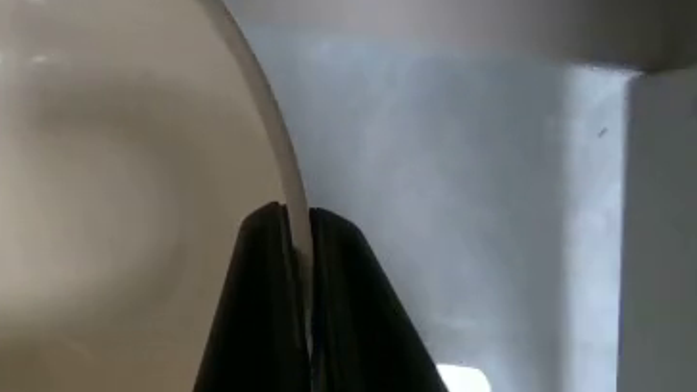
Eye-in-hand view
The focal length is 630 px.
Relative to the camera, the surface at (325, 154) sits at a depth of 612 millimeters.
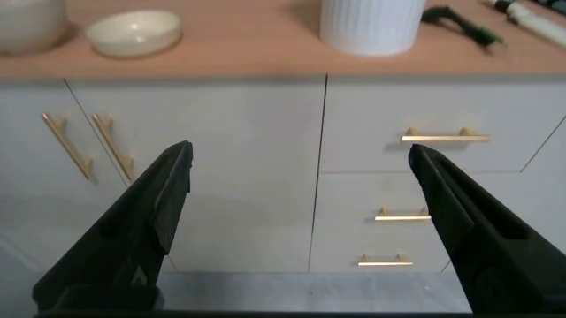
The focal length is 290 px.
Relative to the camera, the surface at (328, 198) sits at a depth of 554 millimeters.
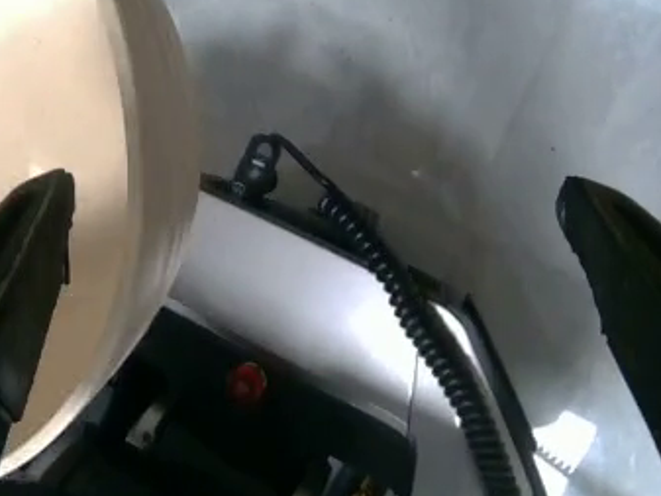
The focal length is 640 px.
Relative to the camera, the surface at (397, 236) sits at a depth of 678 millimeters.
